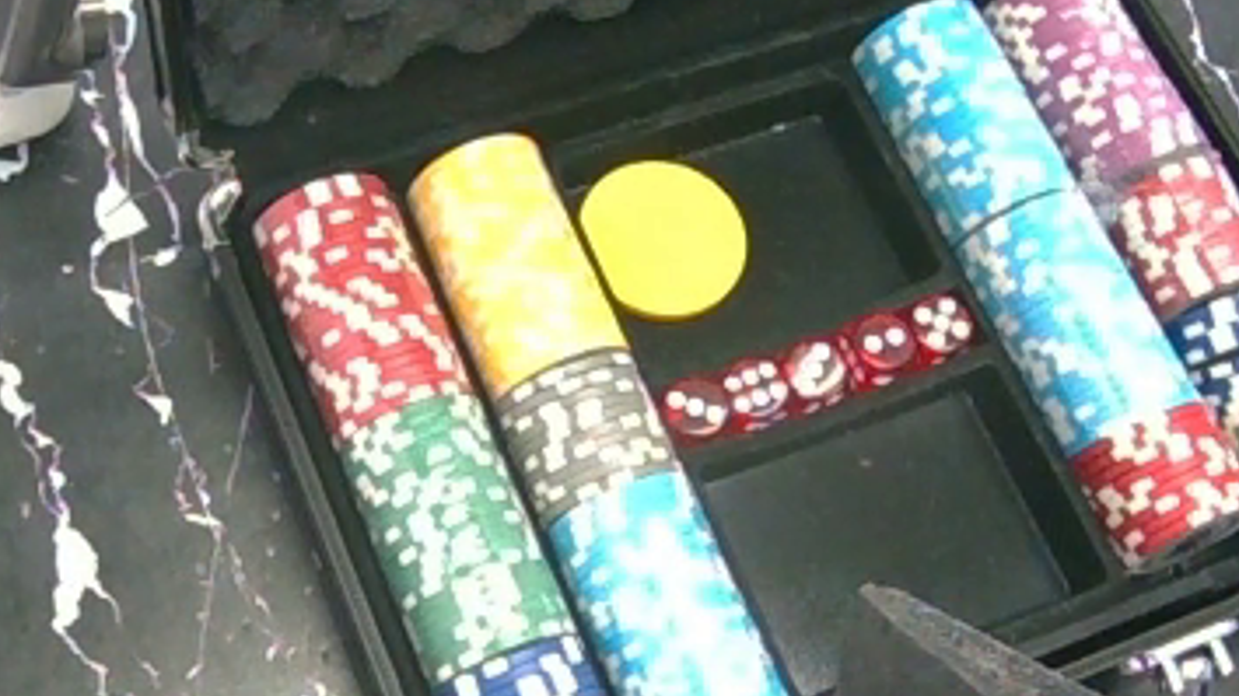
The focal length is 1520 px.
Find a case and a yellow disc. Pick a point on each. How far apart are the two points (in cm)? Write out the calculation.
Case: at (904, 494), depth: about 42.5 cm
Yellow disc: at (659, 218), depth: about 44.2 cm
Difference across the image: about 10.4 cm
Depth difference = 44.2 - 42.5 = 1.7 cm
Straight-line distance = sqrt(difference across the image^2 + depth difference^2) = sqrt(10.4^2 + 1.7^2) = 10.5 cm
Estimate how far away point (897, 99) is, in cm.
43.8
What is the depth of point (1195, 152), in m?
0.424
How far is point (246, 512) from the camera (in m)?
0.418
